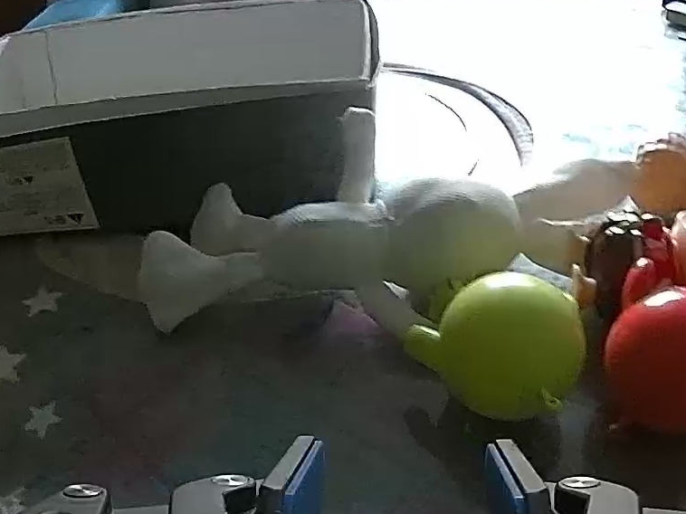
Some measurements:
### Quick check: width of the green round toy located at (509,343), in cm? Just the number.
4.8

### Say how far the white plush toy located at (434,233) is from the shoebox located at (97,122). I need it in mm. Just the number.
164

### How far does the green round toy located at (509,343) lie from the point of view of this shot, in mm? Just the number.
208

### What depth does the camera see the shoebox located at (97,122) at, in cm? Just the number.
27.8

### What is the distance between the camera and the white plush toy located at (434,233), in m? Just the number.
0.252

